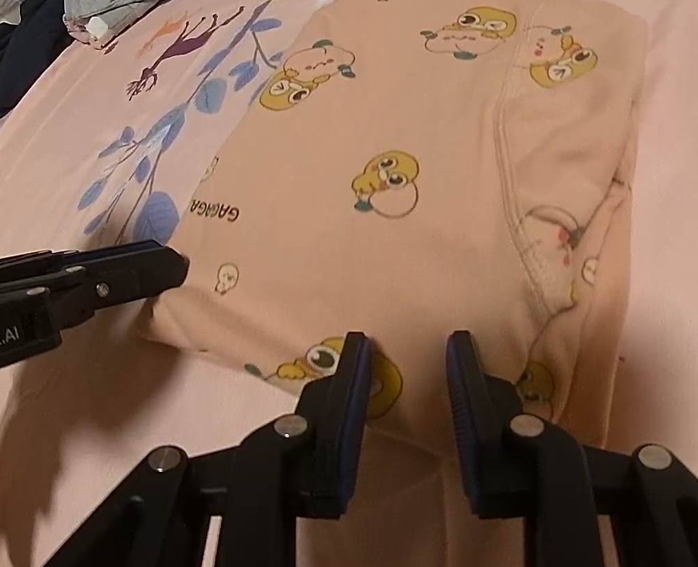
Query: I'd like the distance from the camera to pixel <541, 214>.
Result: 4.2 in
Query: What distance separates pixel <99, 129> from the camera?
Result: 11.8 in
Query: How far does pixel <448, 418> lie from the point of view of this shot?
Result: 4.3 in
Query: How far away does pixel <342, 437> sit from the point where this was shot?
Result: 3.2 in
